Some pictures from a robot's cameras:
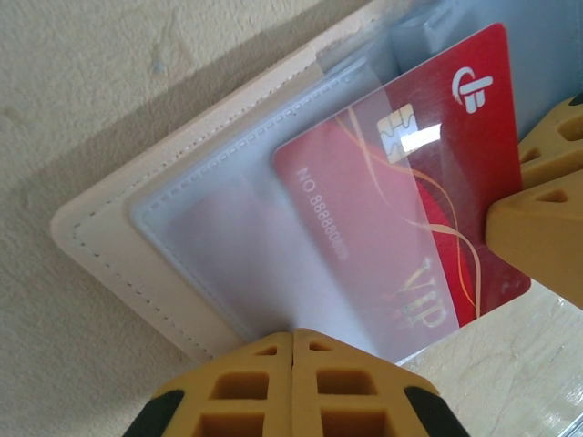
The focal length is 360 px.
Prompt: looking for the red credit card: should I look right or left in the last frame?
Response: right

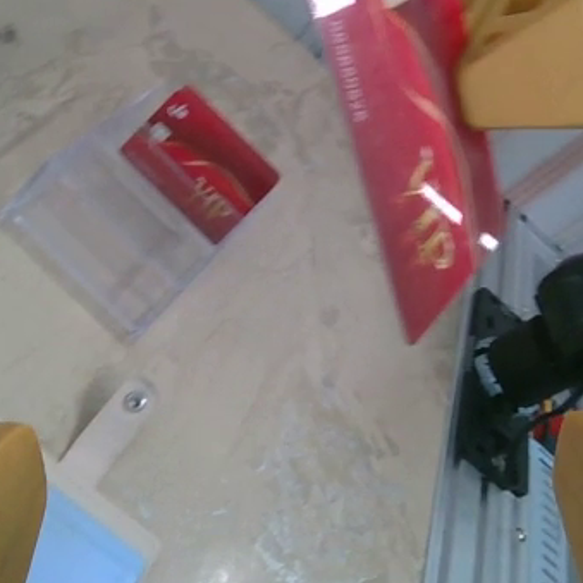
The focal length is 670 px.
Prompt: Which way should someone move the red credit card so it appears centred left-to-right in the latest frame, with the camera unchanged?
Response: right

